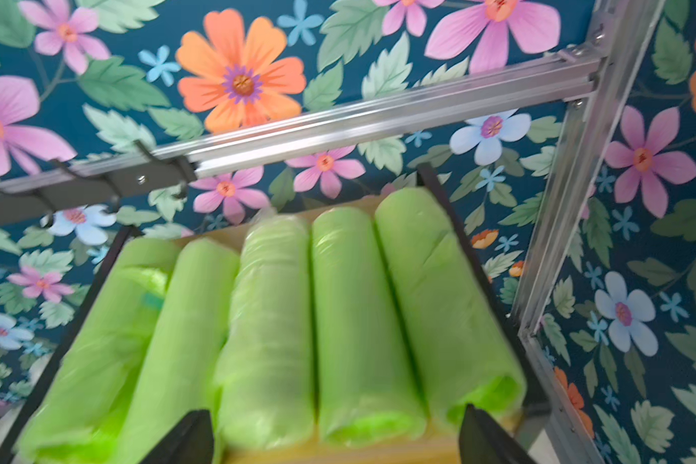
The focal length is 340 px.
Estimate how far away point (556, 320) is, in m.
0.525
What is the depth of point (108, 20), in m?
0.285
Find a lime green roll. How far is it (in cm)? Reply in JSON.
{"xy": [265, 367], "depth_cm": 17.3}
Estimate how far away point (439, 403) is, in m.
0.154
